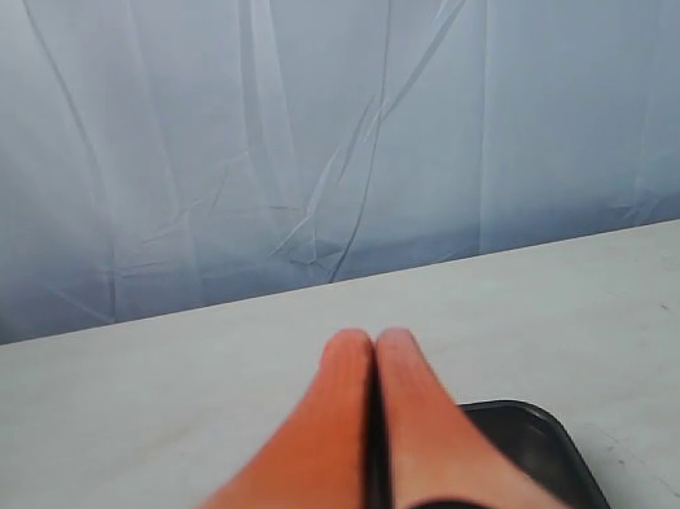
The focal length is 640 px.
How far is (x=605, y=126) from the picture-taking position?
85.1 cm

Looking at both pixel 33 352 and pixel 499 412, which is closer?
pixel 499 412

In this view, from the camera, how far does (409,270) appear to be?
0.84 meters

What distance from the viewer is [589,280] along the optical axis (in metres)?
0.80

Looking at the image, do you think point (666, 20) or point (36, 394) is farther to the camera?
point (666, 20)

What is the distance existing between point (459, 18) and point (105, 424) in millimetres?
574

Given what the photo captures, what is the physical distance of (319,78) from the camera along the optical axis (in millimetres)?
732

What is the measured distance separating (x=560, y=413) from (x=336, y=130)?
0.40m

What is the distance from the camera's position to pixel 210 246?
0.82 m

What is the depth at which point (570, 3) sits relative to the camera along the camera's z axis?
745 millimetres

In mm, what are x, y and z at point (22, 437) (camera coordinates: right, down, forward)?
(-294, 168, 625)

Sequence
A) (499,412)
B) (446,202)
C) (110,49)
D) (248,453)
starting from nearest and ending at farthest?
(499,412), (248,453), (110,49), (446,202)

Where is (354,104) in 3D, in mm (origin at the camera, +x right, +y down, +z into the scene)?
(17, -182, 759)

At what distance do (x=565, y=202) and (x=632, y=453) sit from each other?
0.43m

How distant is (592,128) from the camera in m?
0.85

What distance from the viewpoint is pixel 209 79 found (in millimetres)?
708

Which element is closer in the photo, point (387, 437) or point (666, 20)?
point (387, 437)

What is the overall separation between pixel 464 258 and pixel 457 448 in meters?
0.86

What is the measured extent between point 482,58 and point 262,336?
42.3 centimetres

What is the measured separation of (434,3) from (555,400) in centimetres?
44.9

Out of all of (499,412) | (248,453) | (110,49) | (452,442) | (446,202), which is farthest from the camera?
(446,202)

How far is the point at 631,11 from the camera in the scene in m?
0.77

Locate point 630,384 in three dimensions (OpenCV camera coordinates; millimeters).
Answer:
(287, 128, 636)
